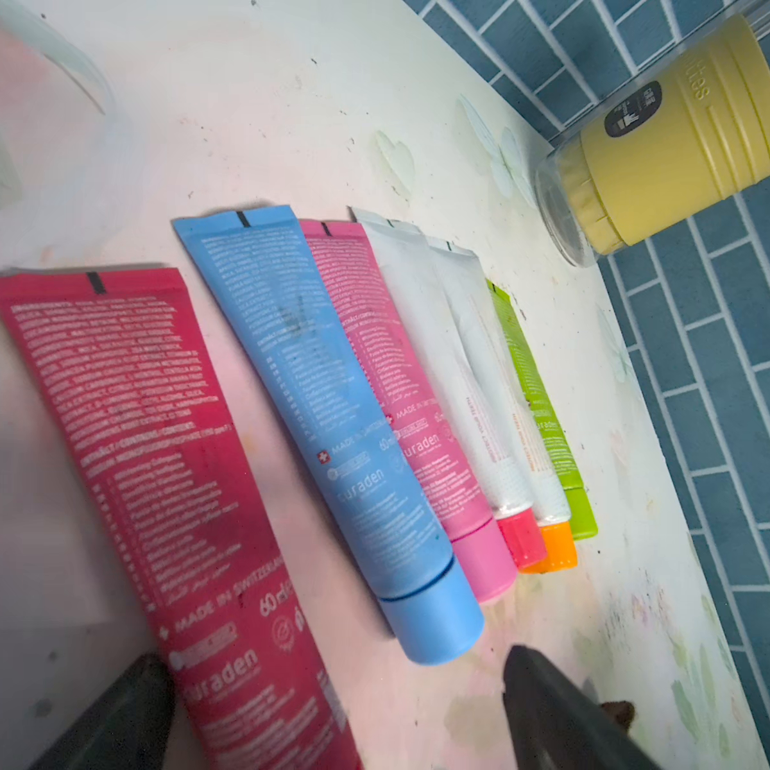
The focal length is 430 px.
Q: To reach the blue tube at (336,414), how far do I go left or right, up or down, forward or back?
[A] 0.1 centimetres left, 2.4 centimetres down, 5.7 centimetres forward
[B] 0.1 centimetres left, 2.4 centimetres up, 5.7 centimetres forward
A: [B] 0.1 centimetres left, 2.4 centimetres up, 5.7 centimetres forward
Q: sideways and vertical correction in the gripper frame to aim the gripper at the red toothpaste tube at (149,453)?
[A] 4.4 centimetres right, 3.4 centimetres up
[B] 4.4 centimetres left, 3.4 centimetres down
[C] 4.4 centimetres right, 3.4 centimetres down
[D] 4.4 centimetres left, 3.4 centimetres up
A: [D] 4.4 centimetres left, 3.4 centimetres up
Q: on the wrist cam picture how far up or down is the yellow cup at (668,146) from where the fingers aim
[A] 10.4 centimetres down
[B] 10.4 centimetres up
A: [B] 10.4 centimetres up
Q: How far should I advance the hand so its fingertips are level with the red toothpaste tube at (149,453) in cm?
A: 2.1 centimetres
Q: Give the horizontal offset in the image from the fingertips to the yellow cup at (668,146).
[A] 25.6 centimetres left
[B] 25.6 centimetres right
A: [B] 25.6 centimetres right
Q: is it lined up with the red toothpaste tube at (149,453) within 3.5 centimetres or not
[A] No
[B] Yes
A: [A] No
